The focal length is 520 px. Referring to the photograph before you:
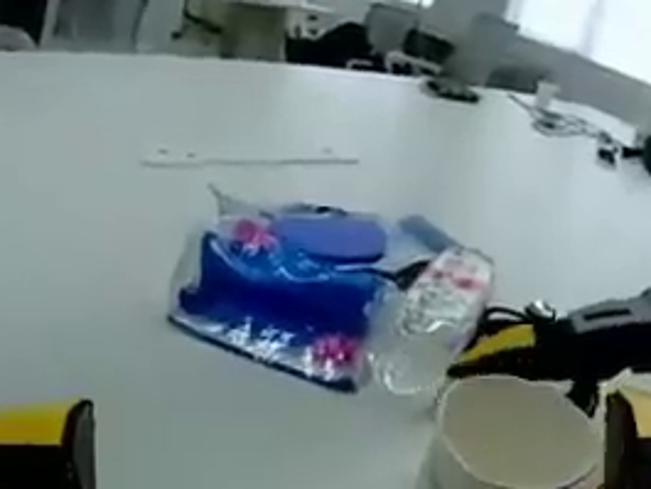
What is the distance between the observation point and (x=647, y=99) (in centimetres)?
211.9

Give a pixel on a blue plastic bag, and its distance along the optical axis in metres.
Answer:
(283, 278), 0.350 metres

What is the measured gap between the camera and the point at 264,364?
0.32 meters

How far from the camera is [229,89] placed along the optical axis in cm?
89.1

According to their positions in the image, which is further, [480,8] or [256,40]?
[256,40]

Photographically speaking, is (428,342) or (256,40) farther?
(256,40)

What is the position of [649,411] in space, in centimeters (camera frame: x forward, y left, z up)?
(9.2, -6.8, -3.8)

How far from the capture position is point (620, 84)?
2224mm

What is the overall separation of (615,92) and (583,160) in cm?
166.0

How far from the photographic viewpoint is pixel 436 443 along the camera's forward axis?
0.20 meters

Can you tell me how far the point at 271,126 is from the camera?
74.4 cm

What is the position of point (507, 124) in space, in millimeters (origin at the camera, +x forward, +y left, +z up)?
(1126, -420, 271)

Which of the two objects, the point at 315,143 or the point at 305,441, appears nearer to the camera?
the point at 305,441

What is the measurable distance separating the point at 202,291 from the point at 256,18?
3624 millimetres

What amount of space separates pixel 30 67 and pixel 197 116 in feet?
1.22

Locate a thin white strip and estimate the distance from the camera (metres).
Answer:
(249, 158), 0.621 metres

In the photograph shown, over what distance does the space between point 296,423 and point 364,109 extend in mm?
764

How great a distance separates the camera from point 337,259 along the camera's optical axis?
433mm

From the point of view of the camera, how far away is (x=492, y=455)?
23.1 centimetres

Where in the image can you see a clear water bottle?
[431, 315]
